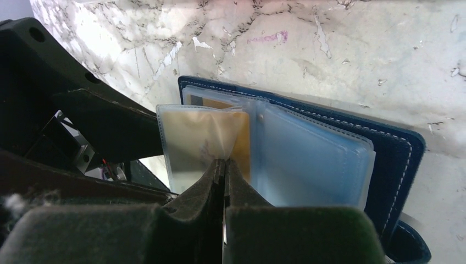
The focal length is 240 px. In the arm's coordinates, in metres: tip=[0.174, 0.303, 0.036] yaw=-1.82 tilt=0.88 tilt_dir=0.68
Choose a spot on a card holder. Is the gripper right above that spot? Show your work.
Card holder: pixel (398, 143)
Spot straight below the gripper: (226, 163)
Error right in the image ≈ 0.082 m
Error up in the image ≈ 0.033 m
Image right, in the arm's axes = (cos(yaw), sin(yaw)) = (cos(-1.82), sin(-1.82)) = (-0.247, -0.969)
Image up, in the arm's axes = (-sin(yaw), cos(yaw)) = (0.969, -0.247)
Move = error right × image right + error up × image up = 0.082 × (-0.247, -0.969) + 0.033 × (0.969, -0.247) = (0.012, -0.088) m
New position = tip + move = (0.174, 0.303) + (0.012, -0.088) = (0.186, 0.215) m
Length of the move = √(0.012² + (-0.088)²) = 0.089 m
Lined up (within 0.02 m)? 0.089 ≥ 0.02, so no
